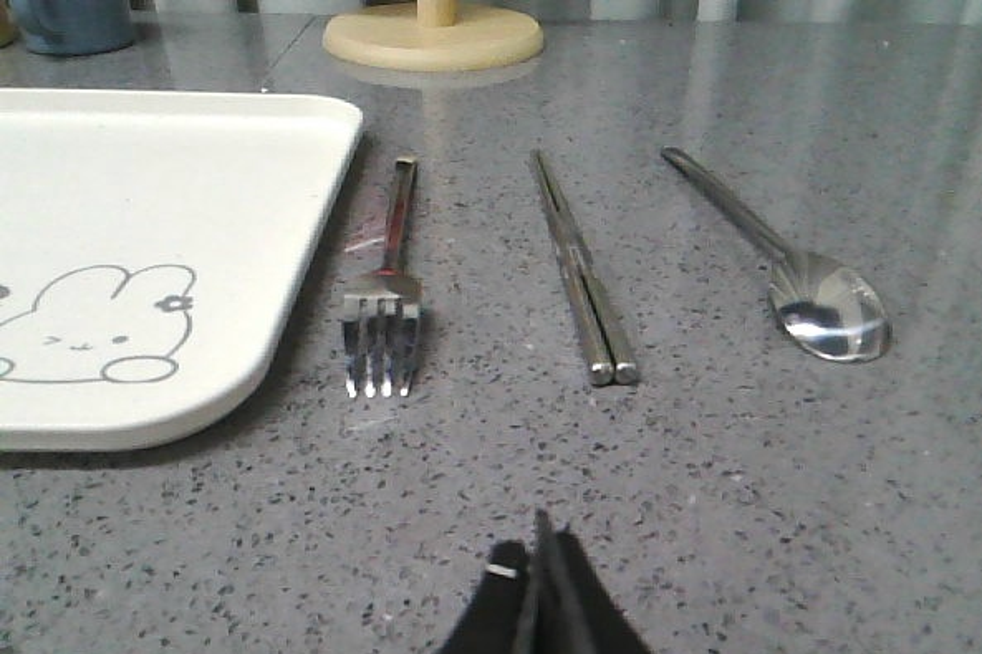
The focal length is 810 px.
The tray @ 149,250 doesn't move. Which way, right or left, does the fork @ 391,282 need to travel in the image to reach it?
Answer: left
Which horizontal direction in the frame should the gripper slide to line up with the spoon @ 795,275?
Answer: right
